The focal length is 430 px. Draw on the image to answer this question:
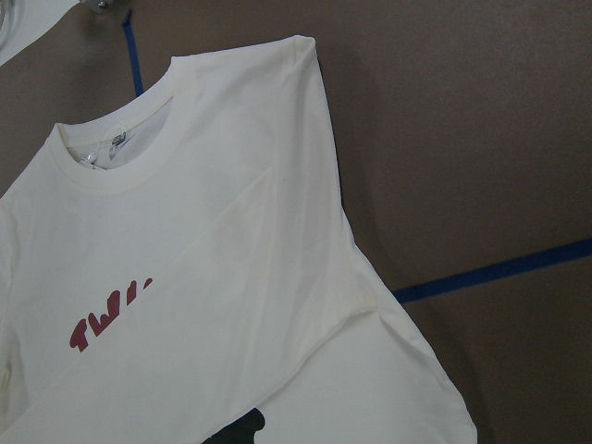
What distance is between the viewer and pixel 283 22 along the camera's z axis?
1.216 ft

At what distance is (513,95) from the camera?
0.287 metres

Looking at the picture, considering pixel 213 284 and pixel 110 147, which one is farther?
pixel 110 147

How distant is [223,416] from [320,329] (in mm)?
113

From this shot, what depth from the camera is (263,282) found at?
34.5 centimetres

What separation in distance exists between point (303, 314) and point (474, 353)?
120 mm

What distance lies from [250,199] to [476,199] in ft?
0.584

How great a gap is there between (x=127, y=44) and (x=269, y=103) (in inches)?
7.63

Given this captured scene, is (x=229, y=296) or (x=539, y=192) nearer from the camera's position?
(x=539, y=192)

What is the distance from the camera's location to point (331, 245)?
32.6cm

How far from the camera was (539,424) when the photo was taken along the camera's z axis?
0.259 meters

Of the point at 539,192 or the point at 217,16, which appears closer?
the point at 539,192

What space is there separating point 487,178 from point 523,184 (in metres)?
0.022

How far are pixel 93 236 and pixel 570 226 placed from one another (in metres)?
0.415

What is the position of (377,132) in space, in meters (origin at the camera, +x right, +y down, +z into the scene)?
(0.061, -0.067, 0.324)

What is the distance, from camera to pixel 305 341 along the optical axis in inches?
12.65

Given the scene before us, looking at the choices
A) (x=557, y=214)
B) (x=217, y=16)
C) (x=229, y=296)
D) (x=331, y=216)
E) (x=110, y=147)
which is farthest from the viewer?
(x=110, y=147)

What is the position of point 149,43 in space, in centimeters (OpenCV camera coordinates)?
(-15.1, -18.1, 43.5)

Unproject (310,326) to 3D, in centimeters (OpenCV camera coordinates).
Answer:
(1.0, 7.9, 32.0)

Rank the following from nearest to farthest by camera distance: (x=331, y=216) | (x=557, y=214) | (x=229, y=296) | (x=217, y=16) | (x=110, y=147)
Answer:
(x=557, y=214)
(x=331, y=216)
(x=229, y=296)
(x=217, y=16)
(x=110, y=147)

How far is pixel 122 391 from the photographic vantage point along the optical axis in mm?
395

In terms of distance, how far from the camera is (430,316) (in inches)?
11.50

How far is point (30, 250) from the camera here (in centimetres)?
47.5
